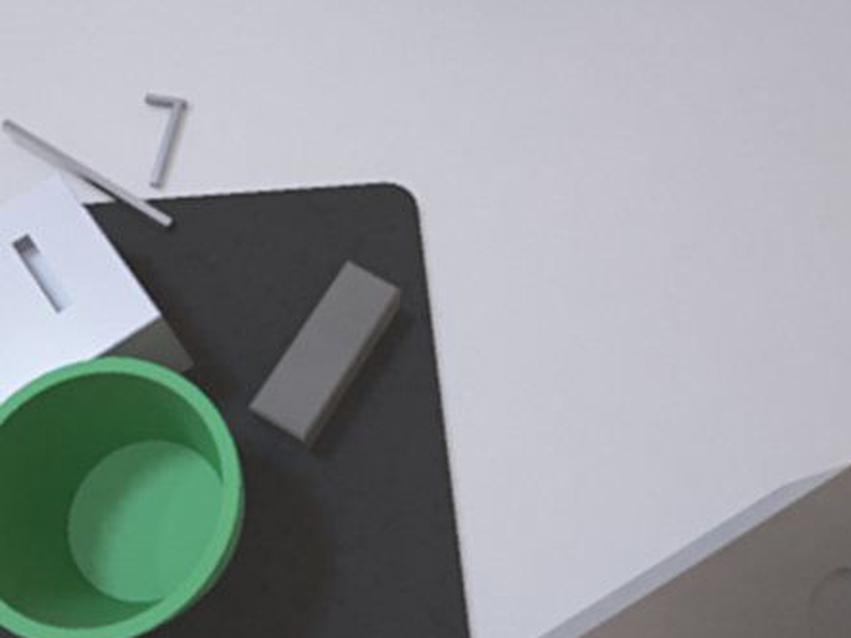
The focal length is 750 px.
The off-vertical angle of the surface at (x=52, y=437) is 9°.
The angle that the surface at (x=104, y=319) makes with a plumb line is 90°.
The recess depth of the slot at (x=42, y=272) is 8 mm.
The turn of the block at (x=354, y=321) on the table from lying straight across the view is 61°.
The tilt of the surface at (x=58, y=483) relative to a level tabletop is 78°.
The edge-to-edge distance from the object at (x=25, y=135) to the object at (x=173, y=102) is 8 mm.
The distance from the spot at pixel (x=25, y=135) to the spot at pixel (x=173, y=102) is 59 mm.
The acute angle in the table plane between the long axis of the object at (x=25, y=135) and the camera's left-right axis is 31°.
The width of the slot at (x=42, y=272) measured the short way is 6 mm.
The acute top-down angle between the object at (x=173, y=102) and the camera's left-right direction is 82°.
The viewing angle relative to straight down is 23°.
